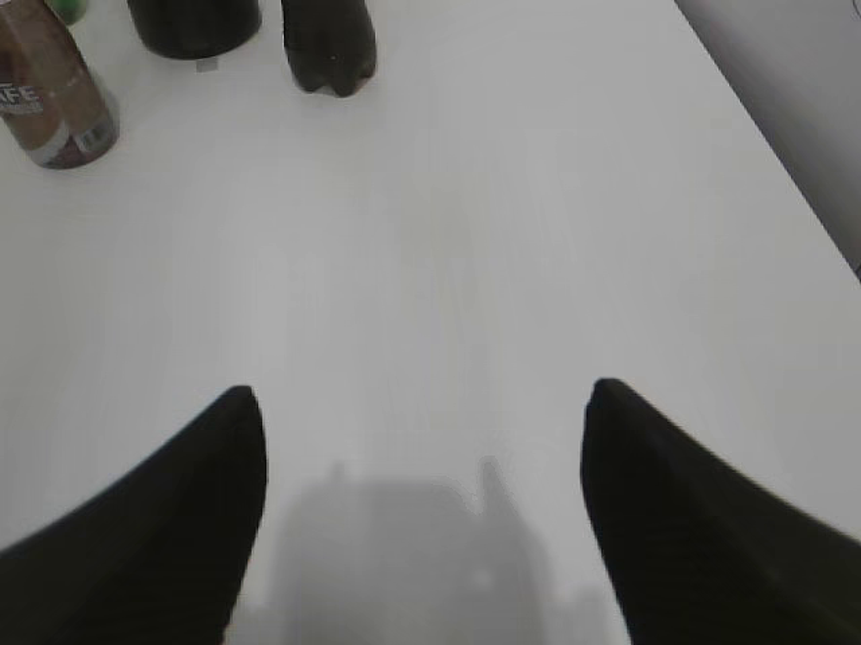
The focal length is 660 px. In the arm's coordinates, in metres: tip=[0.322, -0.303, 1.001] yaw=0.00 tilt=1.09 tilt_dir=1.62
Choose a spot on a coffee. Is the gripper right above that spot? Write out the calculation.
Coffee: at (53, 88)
Going straight down, the gripper lands at: (459, 627)
Offset right in the picture ≈ -0.197 m
Offset up in the picture ≈ 0.244 m
Picture right, in the arm's axes = (cos(yaw), sin(yaw)) = (cos(0.00), sin(0.00)) = (1.000, 0.000)
Picture up, in the arm's axes = (-sin(yaw), cos(yaw)) = (0.000, 1.000)
Move = offset right * picture right + offset up * picture up = -0.197 * (1.000, 0.000) + 0.244 * (0.000, 1.000) = (-0.197, 0.244) m
Goal = tip + move = (0.322, -0.303) + (-0.197, 0.244) = (0.125, -0.059) m
Length of the move = sqrt((-0.197)^2 + 0.244^2) = 0.314 m
Lined up (within 0.02 m)? 0.314 >= 0.02, so no
